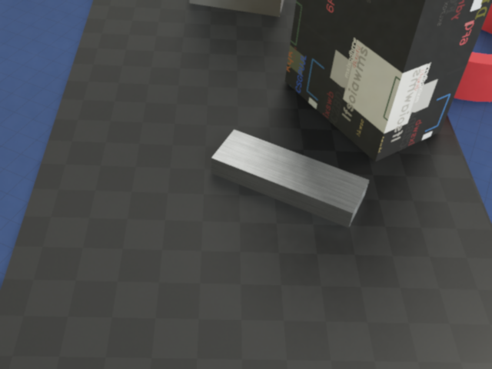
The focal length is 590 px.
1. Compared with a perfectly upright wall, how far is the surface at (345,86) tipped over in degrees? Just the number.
0
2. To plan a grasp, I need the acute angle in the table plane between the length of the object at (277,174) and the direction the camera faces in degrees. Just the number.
68
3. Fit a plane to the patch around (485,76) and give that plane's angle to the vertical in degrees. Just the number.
0
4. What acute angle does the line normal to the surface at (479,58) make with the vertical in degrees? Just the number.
1
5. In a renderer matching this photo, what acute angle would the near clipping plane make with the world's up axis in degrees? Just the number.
46
